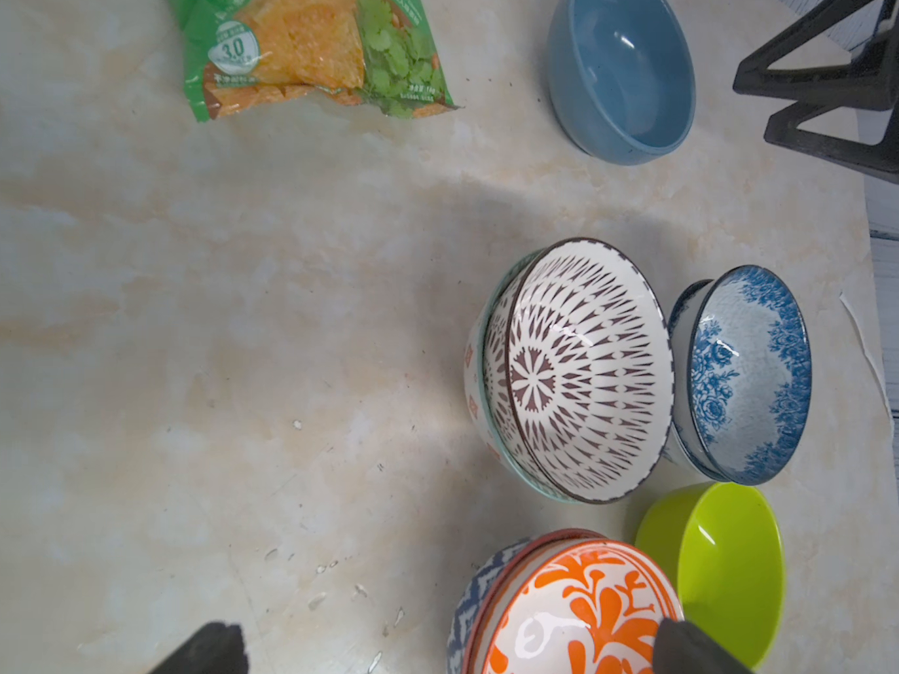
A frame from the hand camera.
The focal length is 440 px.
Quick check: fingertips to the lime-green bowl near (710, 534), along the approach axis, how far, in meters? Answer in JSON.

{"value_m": 0.163}

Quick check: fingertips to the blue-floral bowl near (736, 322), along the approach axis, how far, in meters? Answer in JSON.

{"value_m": 0.205}

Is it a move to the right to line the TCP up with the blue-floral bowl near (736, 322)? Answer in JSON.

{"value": true}

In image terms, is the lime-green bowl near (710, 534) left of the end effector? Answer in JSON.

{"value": false}

